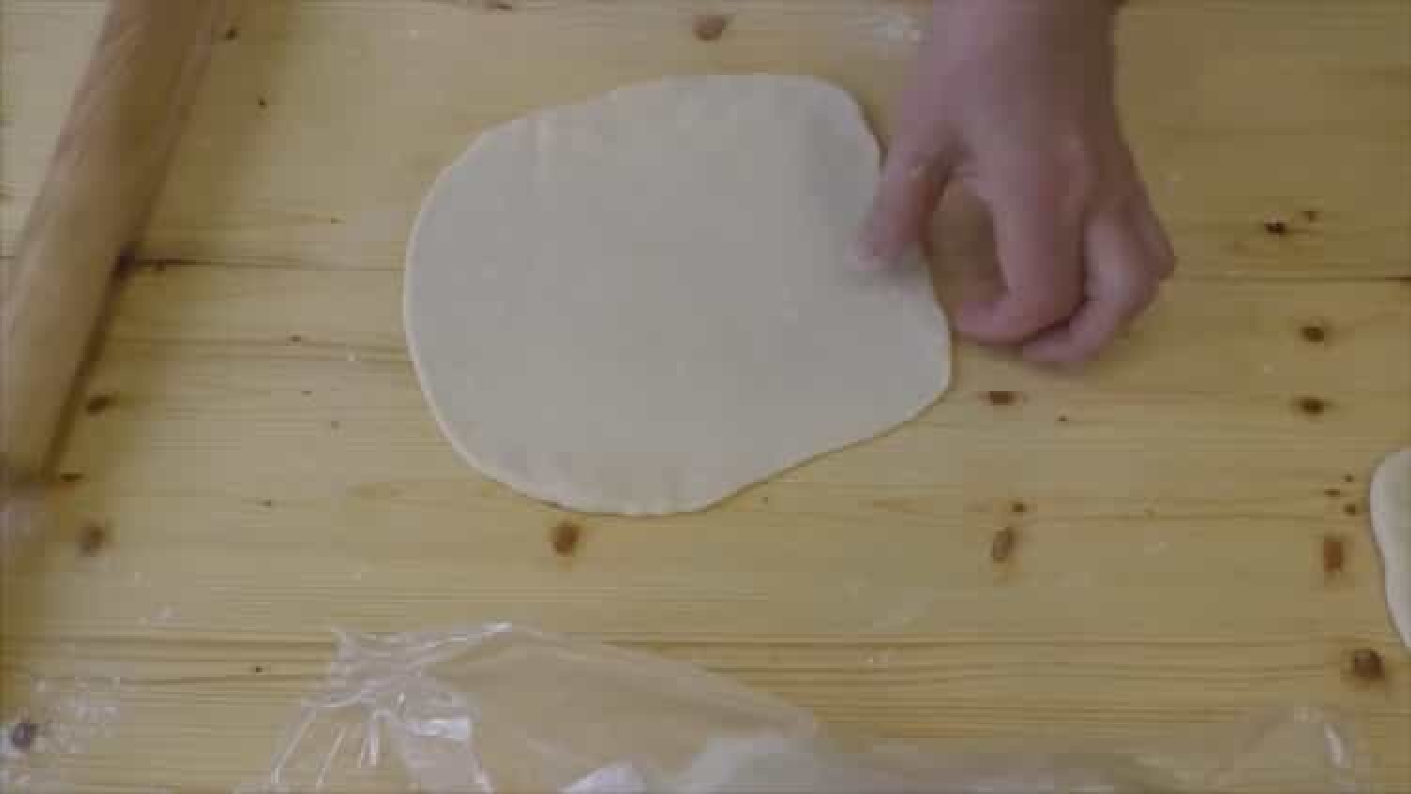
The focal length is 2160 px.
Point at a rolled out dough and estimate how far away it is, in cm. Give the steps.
Location: (665, 294)
Edge pixels: (409, 324), (924, 268)
Size in the image = √((924 − 409)² + (324 − 268)²) = 518 px
Physical size ≈ 21.0 cm
Depth = focal length × physical size / size in the image = 2160 × 21.0 / 518 = 87.6 cm
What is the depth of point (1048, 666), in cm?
82.0
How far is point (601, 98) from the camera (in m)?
0.922
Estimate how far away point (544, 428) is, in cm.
85.1
